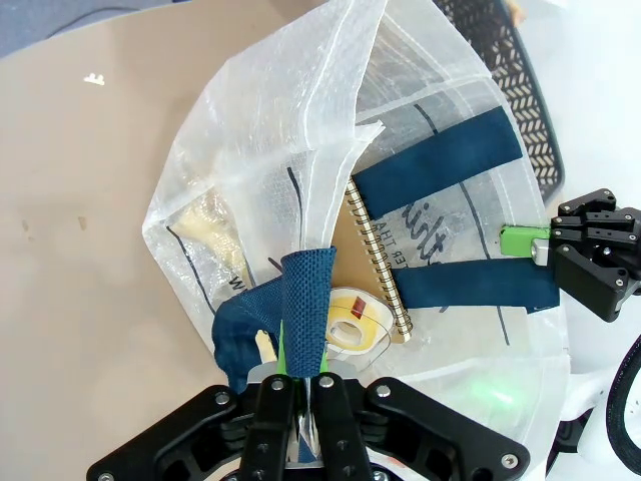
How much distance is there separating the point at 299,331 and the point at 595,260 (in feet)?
0.661

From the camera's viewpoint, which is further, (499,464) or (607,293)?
(607,293)

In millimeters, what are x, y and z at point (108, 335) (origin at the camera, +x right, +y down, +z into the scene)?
(-187, 80, 291)

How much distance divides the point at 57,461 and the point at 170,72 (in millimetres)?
408

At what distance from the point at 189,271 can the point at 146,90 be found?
0.587ft

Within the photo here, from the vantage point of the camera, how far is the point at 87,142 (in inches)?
10.93

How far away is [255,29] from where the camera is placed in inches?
13.84

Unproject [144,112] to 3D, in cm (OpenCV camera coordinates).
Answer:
(-15.8, -12.8, 30.2)

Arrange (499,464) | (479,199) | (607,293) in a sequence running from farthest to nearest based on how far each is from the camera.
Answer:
(479,199)
(607,293)
(499,464)

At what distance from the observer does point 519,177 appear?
215mm

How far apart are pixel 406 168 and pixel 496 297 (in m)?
0.120

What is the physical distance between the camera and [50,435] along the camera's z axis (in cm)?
25.4

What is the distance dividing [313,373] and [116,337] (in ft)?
0.843

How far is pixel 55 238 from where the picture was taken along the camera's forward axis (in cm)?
26.7

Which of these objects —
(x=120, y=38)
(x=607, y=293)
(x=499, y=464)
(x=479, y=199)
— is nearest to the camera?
(x=499, y=464)

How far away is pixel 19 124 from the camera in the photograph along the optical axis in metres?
0.242

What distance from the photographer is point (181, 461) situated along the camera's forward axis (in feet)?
0.272

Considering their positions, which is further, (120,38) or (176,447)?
(120,38)

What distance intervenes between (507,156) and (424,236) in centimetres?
8.8

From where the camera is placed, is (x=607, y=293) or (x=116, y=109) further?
(x=116, y=109)

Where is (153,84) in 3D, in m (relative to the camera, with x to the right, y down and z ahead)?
(-0.153, -0.158, 0.304)

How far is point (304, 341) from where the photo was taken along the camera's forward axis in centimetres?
11.6

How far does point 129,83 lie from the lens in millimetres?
293
